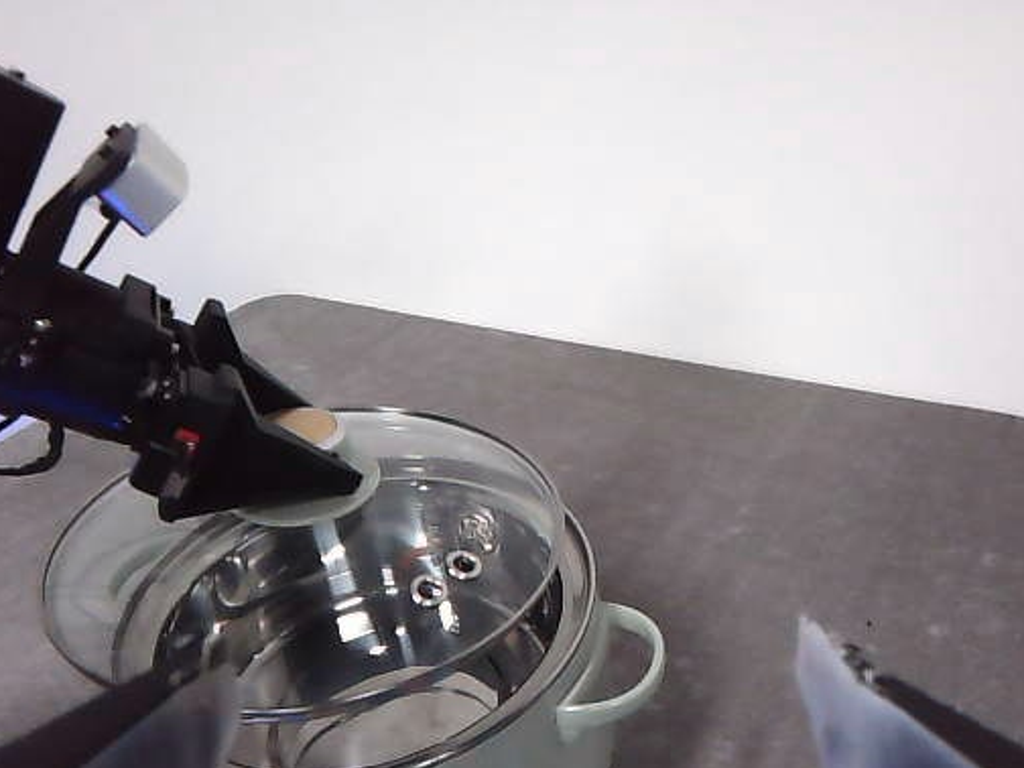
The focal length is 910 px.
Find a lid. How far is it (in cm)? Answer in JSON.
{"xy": [352, 600], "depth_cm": 52.7}
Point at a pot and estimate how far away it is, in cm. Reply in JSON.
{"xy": [415, 628], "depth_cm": 53.4}
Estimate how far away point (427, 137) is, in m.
0.889
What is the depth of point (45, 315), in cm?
33.3
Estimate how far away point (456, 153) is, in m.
0.884
